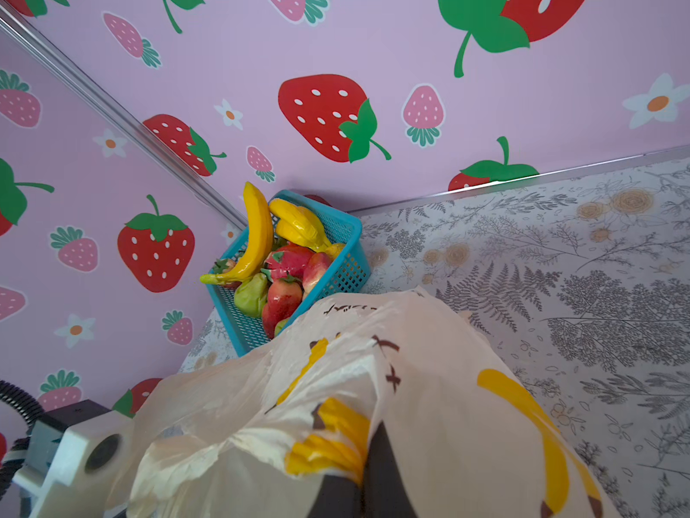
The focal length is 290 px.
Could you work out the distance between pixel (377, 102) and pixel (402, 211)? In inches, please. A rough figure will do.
8
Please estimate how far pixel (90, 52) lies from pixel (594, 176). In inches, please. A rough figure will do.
37
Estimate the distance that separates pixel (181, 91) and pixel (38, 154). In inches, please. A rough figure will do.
12
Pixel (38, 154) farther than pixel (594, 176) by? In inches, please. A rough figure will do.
10
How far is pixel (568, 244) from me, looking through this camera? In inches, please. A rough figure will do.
14
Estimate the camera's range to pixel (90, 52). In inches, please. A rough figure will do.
24
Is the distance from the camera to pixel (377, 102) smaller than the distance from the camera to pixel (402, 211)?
Yes.
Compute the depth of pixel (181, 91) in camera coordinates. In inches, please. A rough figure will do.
24
